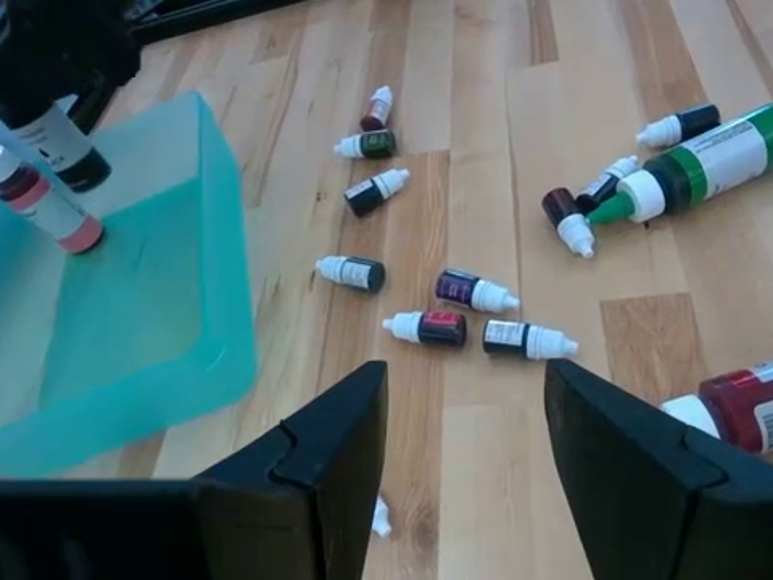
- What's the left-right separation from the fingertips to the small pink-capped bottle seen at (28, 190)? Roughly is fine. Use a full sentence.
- Seen from the wrist camera, the small pink-capped bottle seen at (28, 190) is offset from the fingertips by 306 mm left.
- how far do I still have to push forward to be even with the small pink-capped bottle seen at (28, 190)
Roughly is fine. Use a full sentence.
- The small pink-capped bottle seen at (28, 190) lies ahead of the gripper tips, along the gripper axis, by 292 mm.
